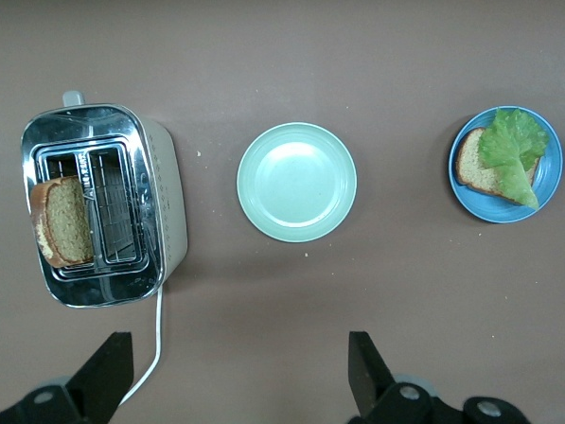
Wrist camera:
Where should a robot be, right or left of the toaster, to pull it away from the side edge of the picture it's nearest?

right

Suppose the toaster were carried across to the other side of the gripper. Would the gripper then be to the left of it, as the camera sees it?

yes

